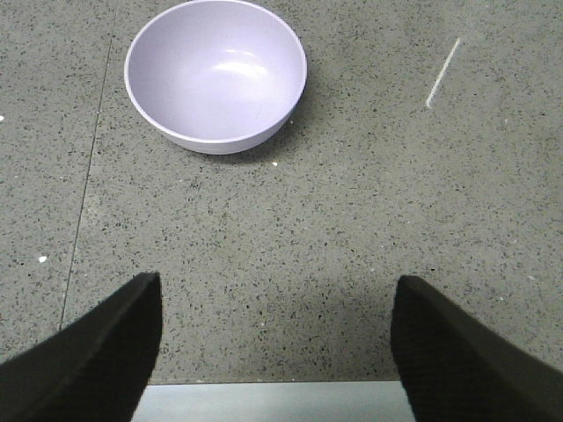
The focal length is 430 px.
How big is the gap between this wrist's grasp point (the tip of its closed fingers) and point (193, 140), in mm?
197

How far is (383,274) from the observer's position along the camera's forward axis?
32.2 cm

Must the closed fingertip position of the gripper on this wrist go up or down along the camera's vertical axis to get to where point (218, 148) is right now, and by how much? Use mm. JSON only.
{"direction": "up", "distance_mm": 64}

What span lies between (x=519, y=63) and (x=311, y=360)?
1.079 ft

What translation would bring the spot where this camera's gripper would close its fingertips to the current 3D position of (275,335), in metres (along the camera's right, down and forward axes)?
(-0.004, 0.066, 0.182)

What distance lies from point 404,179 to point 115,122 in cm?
24.3

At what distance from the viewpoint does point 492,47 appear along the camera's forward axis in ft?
1.37

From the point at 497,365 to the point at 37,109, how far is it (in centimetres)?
39.3

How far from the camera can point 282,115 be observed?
1.001ft

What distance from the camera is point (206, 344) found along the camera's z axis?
29.9cm

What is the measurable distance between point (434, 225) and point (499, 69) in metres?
0.17

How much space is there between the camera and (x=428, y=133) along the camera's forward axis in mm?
375

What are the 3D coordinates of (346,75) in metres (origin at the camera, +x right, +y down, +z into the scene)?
(0.059, -0.110, 0.396)

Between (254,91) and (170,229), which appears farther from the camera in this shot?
(254,91)

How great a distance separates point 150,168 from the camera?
35.0 cm

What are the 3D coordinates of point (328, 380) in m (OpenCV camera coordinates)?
(0.032, 0.123, 0.293)

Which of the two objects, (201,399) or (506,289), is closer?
(201,399)

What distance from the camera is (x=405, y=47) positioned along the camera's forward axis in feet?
1.35

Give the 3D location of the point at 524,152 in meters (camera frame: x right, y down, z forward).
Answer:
(0.205, -0.037, 0.370)

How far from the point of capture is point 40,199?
13.25 inches

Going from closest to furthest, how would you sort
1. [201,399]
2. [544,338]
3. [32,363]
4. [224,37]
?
[32,363], [201,399], [544,338], [224,37]

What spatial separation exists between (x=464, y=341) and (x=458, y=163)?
1.003 ft

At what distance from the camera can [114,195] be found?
339 mm

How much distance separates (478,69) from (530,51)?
5.9 centimetres

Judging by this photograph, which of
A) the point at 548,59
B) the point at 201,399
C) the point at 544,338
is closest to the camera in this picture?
the point at 201,399

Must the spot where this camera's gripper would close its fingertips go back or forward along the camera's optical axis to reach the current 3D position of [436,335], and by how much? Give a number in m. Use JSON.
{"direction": "back", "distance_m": 0.026}

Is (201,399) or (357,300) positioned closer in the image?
(201,399)
